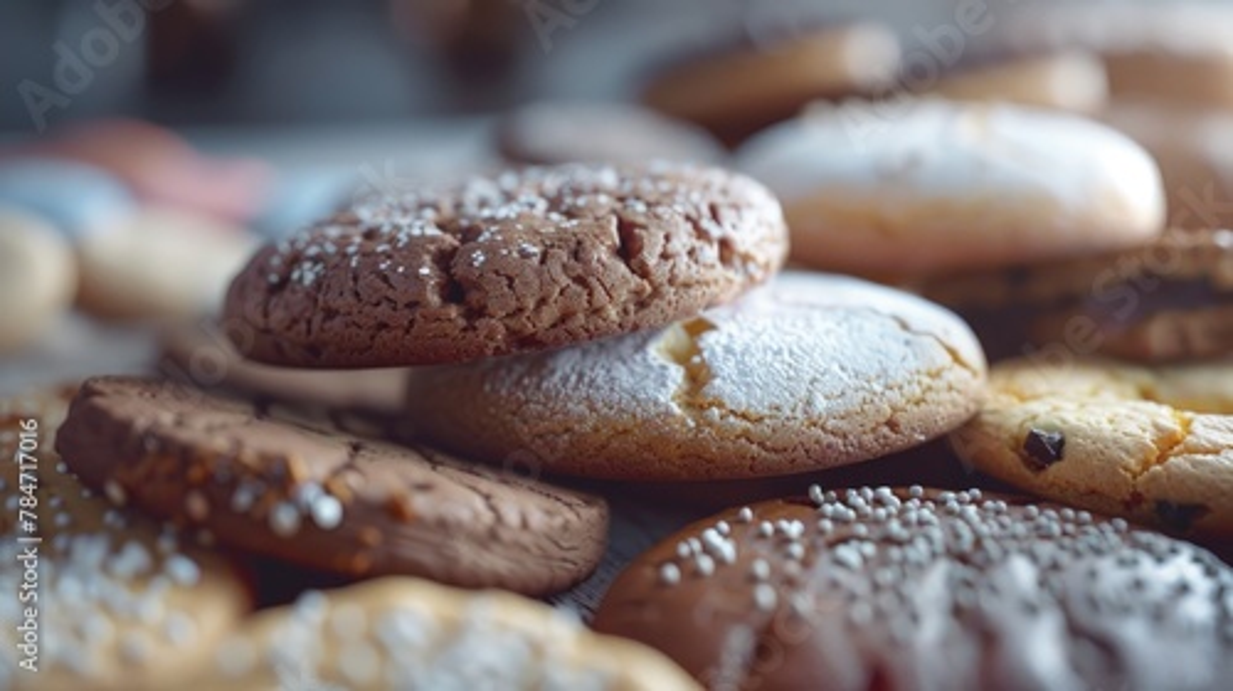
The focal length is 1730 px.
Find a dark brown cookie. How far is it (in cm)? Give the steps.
Pixel: (506, 267)
Edge pixels: (230, 312), (782, 223)
Apparent size = √((782 − 230)² + (312 − 223)²) = 559 px
Real size ≈ 6.3 cm
Depth = focal length × real size / apparent size = 1730 × 6.3 / 559 = 19.5 cm
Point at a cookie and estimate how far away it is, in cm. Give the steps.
Pixel: (723, 388)
Edge pixels: (417, 423), (980, 359)
Apparent size = √((980 − 417)² + (423 − 359)²) = 567 px
Real size ≈ 6.5 cm
Depth = focal length × real size / apparent size = 1730 × 6.5 / 567 = 19.8 cm
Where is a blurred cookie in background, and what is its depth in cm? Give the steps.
Pixel: (953, 183)
Edge pixels: (736, 164), (1160, 193)
Apparent size = √((1160 − 736)² + (193 − 164)²) = 425 px
Real size ≈ 6.0 cm
Depth = focal length × real size / apparent size = 1730 × 6.0 / 425 = 24.4 cm
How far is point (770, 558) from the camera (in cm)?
18.1
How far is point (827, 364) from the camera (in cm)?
19.9
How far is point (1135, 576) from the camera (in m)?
0.18
